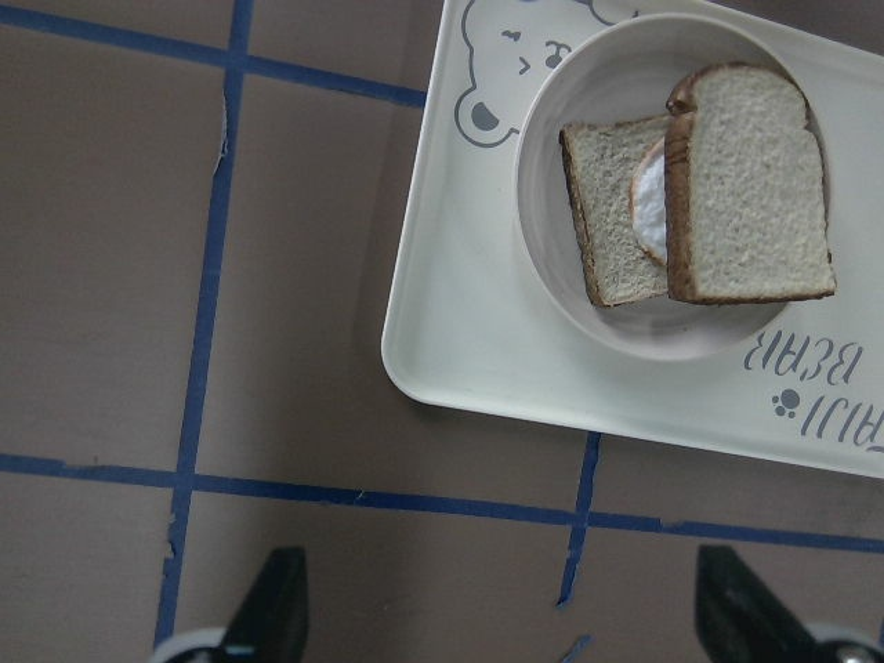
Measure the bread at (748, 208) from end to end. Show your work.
Actual size ≈ 12.8 cm
Opposite edges: (744, 65), (752, 302)
Size in pixels = √((752 - 744)² + (302 - 65)²) = 237 px
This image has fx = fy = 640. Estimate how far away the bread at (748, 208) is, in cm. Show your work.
Depth = focal length · actual size / size in pixels = 640 · 12.8 / 237 = 34.6 cm
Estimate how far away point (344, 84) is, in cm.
36.0
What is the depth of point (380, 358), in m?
0.376
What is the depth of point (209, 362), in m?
0.361
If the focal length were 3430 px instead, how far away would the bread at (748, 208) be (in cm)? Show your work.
Depth = focal length · actual size / size in pixels = 3430 · 12.8 / 237 = 185.2 cm
